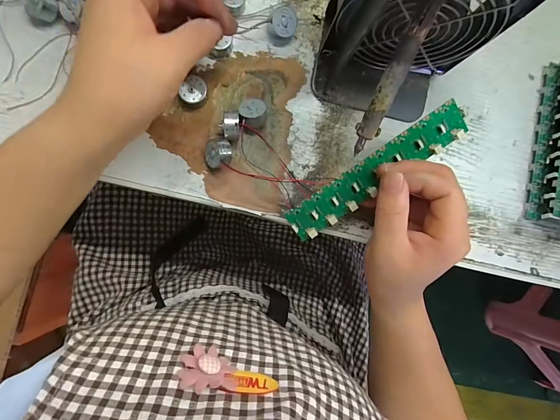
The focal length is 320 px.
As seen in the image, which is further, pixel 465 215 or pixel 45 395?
pixel 465 215

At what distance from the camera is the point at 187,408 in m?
0.18

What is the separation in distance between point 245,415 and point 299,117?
232mm

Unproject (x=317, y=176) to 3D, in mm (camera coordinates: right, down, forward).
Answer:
(34, -31, 289)

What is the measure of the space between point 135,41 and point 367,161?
0.17 meters

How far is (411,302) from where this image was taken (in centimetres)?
25.1

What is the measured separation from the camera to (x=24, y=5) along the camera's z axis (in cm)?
25.2

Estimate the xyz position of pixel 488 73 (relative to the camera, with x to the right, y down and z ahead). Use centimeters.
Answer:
(20.6, -13.5, 31.3)

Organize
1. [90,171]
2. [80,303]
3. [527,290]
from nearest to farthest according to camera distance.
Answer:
[90,171], [80,303], [527,290]

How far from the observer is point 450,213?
0.700 feet

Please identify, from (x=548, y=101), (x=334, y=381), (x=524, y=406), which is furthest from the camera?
(x=524, y=406)

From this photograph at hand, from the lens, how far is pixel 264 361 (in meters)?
0.23

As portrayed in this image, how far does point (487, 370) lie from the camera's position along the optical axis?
110.0cm

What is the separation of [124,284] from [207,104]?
268 millimetres

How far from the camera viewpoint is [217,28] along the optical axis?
215 millimetres

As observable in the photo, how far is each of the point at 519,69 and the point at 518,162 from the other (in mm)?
93

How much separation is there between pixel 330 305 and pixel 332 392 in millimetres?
254

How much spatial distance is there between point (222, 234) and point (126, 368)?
1.120ft

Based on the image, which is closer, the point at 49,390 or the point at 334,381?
the point at 49,390

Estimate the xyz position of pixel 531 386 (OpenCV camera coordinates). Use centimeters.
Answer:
(80.5, 56.5, 101.7)

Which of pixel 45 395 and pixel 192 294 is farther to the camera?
pixel 192 294

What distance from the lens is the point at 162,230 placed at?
1.526 feet

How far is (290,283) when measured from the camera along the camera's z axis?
0.50 meters
